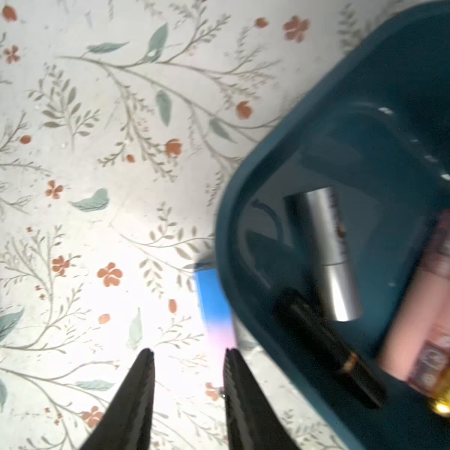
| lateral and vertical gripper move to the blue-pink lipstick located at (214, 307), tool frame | 12 millimeters to the right, 26 millimeters down |
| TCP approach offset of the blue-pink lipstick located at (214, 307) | 54 millimeters |
